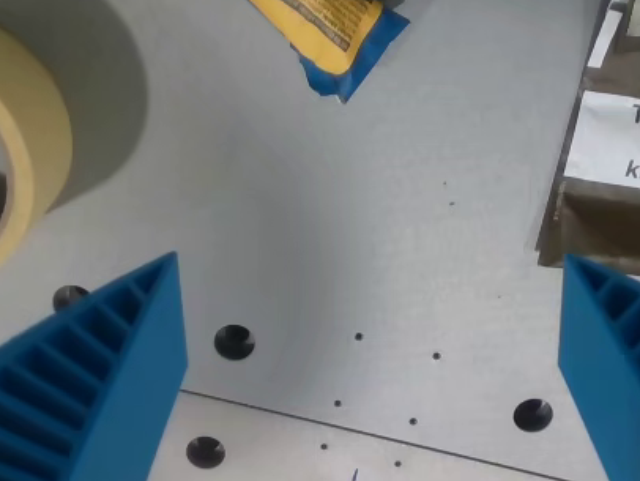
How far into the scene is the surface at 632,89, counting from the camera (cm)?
36.7cm
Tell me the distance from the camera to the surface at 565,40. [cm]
36.4cm
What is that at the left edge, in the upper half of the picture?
It looks like a roll of pale yellow tape, partly cut off by the edge.
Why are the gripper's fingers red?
They aren't red; the gripper's fingers are blue.
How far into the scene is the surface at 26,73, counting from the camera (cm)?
36.3cm
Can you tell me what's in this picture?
A grey metal surface with holes in it is seen between two blue gripper fingers, with part of a tape roll, a yellow and blue packet and a brown box-like item with white labels around the edges.
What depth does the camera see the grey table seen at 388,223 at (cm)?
39.7cm
